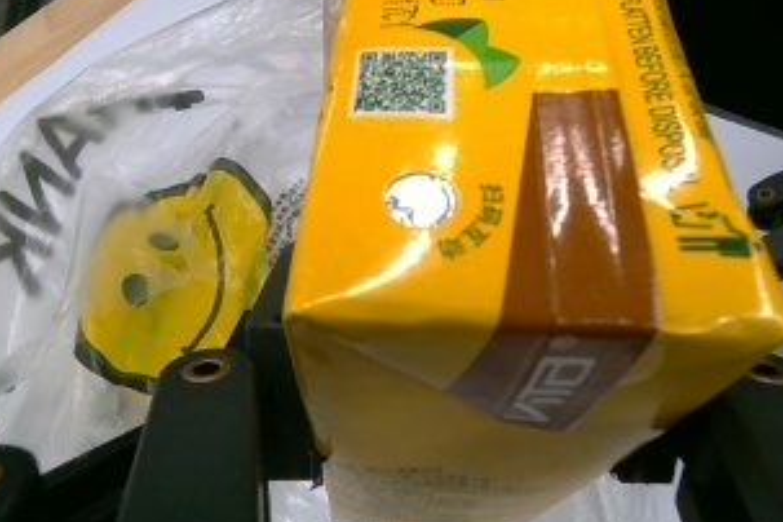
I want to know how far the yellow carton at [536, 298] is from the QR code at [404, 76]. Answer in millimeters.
~31 millimeters.
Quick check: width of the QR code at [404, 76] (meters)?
~0.011 meters.
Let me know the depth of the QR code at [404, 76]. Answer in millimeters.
~66 millimeters.
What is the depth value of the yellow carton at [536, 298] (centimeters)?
~5.2 centimeters.
